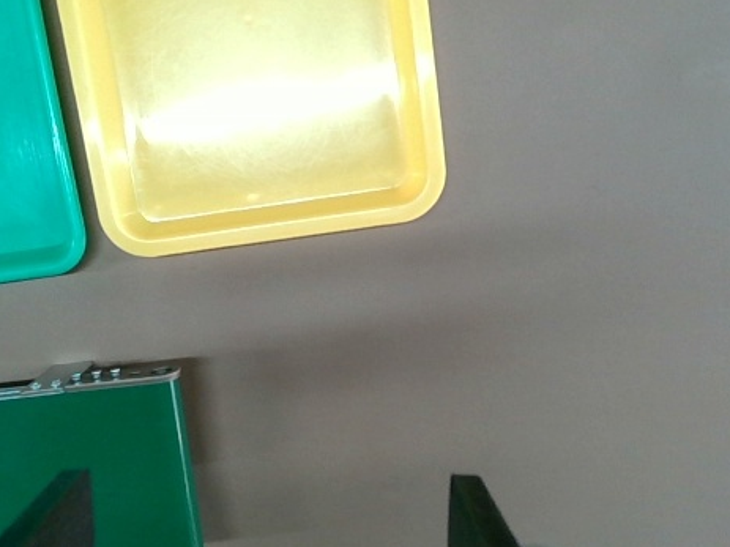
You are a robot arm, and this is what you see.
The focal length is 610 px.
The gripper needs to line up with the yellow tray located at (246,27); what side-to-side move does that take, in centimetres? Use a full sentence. Measured left/right from the fingertips, the yellow tray located at (246,27) sits 3.9 cm to the left.
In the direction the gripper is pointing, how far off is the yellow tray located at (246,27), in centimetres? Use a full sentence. In the gripper's forward direction, the gap from the tips to the yellow tray located at (246,27) measures 32.7 cm.
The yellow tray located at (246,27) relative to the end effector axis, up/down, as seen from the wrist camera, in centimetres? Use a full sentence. The vertical component of the yellow tray located at (246,27)'s offset from the gripper axis, in the wrist image, is 20.6 cm up.
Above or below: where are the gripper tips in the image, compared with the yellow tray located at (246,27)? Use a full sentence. The gripper tips appear below the yellow tray located at (246,27) in the image.
